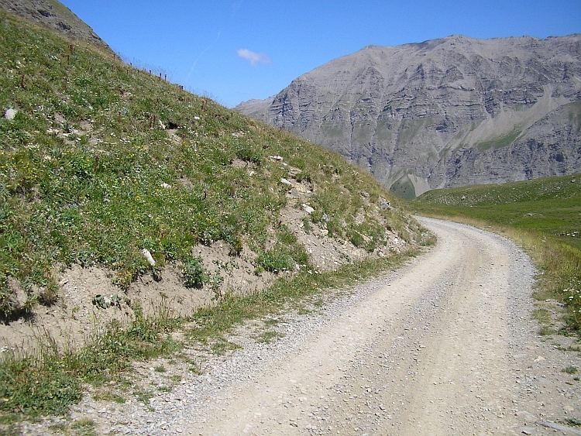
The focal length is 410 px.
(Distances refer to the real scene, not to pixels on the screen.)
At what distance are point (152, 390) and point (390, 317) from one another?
7674 mm

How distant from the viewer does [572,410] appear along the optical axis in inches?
285

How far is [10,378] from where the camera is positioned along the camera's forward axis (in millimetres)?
6504

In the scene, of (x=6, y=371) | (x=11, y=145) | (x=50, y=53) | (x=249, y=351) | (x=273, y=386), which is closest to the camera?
(x=6, y=371)

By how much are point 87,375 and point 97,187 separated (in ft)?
26.1

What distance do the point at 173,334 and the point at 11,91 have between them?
44.7 ft

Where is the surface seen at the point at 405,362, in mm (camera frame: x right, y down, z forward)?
(2624, 3287, 9391)

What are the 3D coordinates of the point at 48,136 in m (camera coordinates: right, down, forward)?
(-9.17, -3.08, 15.59)

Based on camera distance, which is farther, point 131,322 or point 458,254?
point 458,254

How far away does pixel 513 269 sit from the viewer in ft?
69.1

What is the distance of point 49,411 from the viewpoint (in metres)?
6.16

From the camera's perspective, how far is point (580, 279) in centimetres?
1708

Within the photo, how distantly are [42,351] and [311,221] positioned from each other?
1441 cm

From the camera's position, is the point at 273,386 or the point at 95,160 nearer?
the point at 273,386

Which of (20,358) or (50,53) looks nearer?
(20,358)

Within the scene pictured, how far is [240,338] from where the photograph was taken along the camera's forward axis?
1038 cm

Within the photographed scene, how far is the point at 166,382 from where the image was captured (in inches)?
306

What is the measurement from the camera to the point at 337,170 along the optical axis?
1144 inches

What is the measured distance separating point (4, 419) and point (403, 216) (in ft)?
92.7

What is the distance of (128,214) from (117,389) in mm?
6862

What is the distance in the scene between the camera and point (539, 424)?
22.6 ft

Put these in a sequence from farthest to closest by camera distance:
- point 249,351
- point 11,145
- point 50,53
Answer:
point 50,53 → point 11,145 → point 249,351

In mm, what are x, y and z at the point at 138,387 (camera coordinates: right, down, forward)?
(-2737, 3051, 7402)
